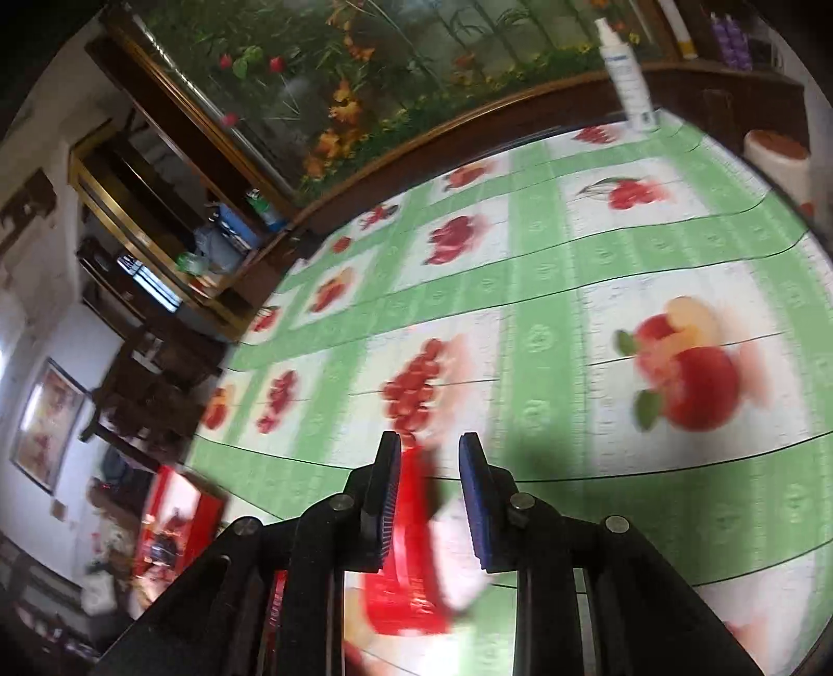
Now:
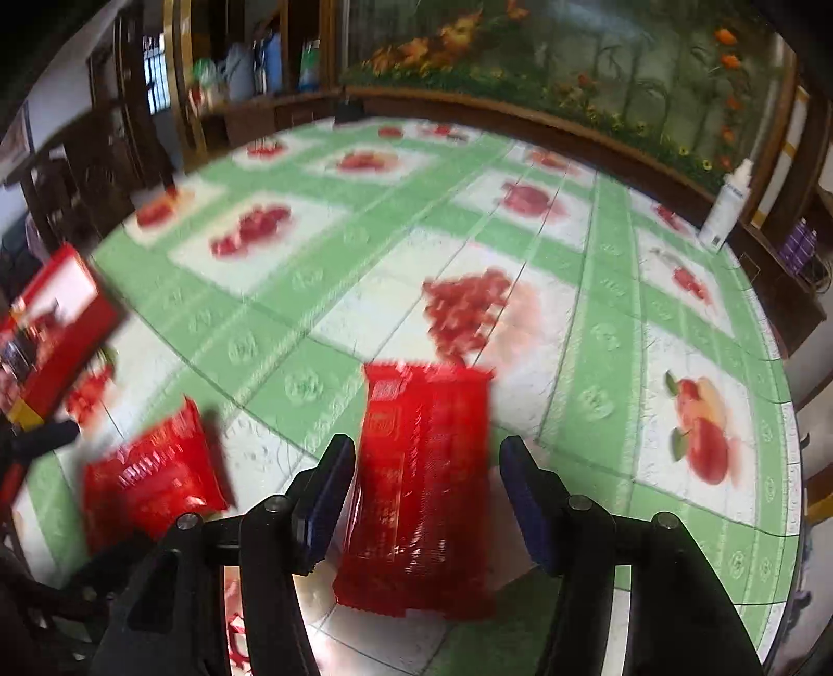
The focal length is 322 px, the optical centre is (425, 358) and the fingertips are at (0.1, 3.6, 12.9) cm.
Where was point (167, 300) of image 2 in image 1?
[247, 477]
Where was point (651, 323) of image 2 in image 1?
[590, 283]
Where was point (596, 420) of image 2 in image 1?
[538, 433]
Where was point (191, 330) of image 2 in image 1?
[267, 492]
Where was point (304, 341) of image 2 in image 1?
[326, 471]
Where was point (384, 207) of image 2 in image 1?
[349, 330]
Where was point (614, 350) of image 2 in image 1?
[549, 346]
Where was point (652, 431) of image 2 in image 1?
[607, 411]
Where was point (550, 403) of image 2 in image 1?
[491, 442]
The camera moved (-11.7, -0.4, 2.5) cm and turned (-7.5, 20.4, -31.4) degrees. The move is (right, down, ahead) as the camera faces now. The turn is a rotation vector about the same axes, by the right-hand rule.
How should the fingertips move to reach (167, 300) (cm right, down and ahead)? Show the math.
In image 1: (247, 477)
Lens distortion: noticeable, but triangulation still works here
With the camera's turn undone = (247, 477) rotated by (7.5, -20.4, 31.4) degrees = (19, 284)
Shift in x = 19 - 167 = -148 px
Pixels from centre = 19 - 425 = -406 px
Depth = (focal length · move right - pixels from centre · move ahead) / shift = (322 · (-11.7) - (-406) · 2.5) / (-148) = (-3767.4 - (-1015)) / (-148) = -2752.4 / (-148) = 18.6 cm
Right of the camera ≈ -20.0 cm
Down from the camera ≈ -4.5 cm
Offset = (right, down, depth) - fingertips = (-20.0, -4.5, 18.6) - (0.1, 3.6, 12.9) = (-20.1, -8.1, 5.7) cm
Between the fingers? no
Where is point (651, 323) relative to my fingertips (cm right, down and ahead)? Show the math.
In image 1: (590, 283)
Lens distortion: too large to triangulate
Depth ≈ 20.8 cm
Right of the camera ≈ 18.0 cm
Down from the camera ≈ -2.7 cm
Offset = (right, down, depth) - fingertips = (18.0, -2.7, 20.8) - (0.1, 3.6, 12.9) = (17.9, -6.3, 7.9) cm
Between the fingers? no
